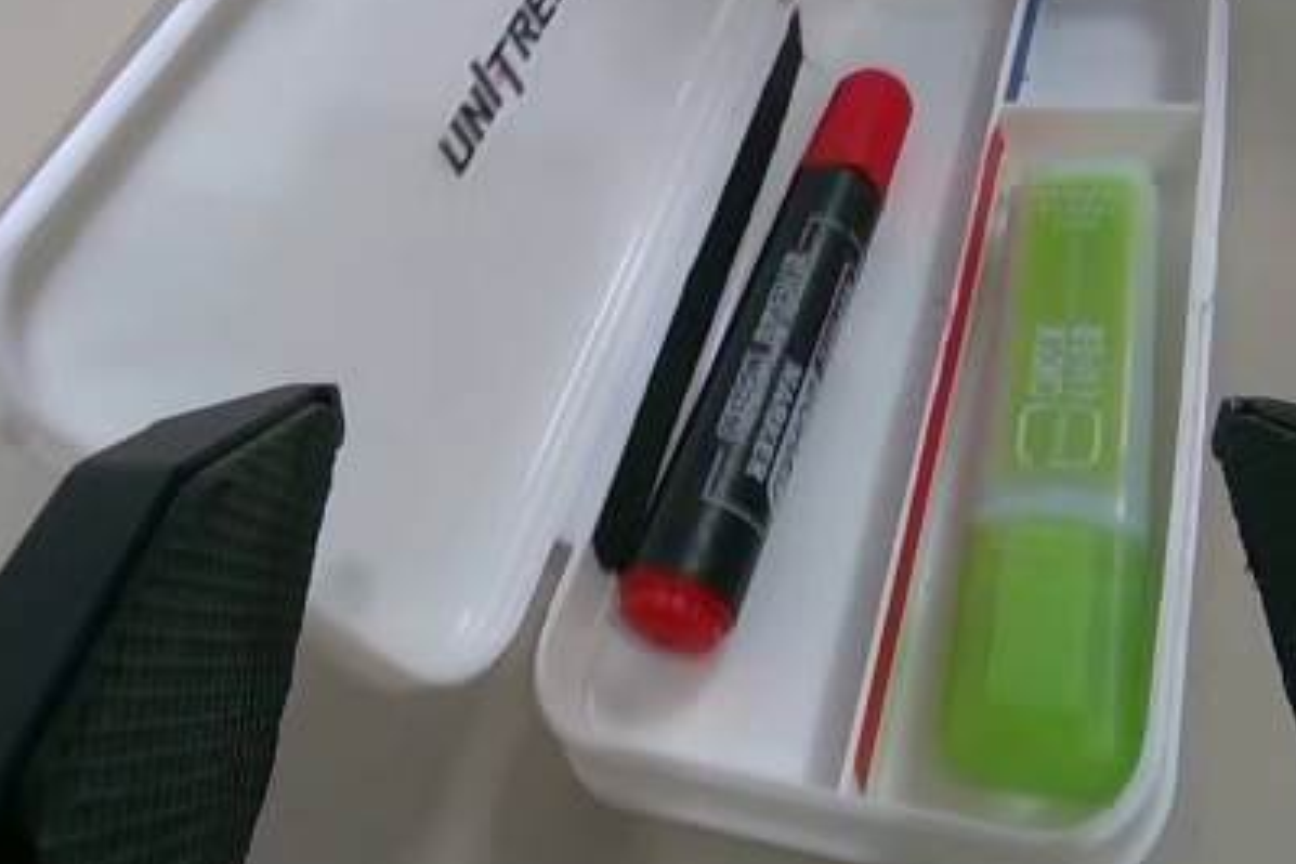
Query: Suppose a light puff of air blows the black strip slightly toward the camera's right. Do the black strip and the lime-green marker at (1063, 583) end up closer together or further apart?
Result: closer together
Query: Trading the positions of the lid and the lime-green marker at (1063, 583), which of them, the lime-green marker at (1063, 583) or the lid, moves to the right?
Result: the lid
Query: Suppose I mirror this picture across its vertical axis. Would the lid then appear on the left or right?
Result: right
